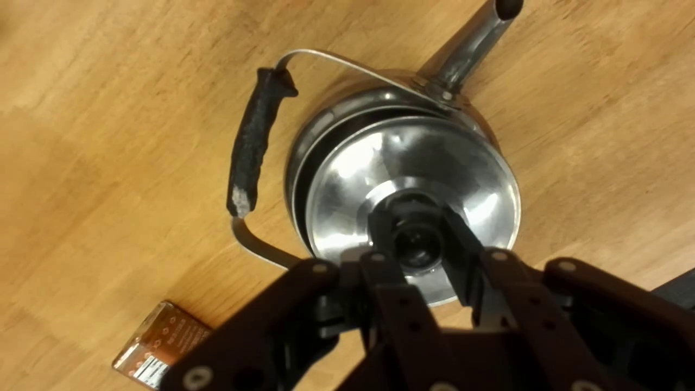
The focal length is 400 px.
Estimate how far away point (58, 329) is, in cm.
32.5
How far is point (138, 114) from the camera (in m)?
0.25
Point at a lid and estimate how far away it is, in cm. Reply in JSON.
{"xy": [411, 153], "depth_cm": 16.4}
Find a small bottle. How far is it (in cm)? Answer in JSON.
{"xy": [170, 333], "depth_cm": 28.6}
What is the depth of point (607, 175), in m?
0.25
